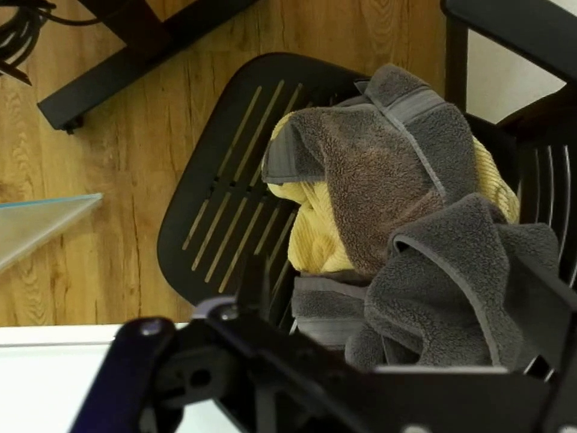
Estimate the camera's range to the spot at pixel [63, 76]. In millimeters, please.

Around 1094mm.

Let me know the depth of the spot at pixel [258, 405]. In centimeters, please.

Around 9.9cm.

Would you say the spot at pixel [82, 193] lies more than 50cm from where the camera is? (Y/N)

Y.

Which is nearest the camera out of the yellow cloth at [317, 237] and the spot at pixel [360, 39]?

The yellow cloth at [317, 237].

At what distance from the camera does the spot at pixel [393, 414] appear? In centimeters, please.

Around 7.2cm.

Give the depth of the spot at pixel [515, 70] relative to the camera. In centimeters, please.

Around 75.3cm.

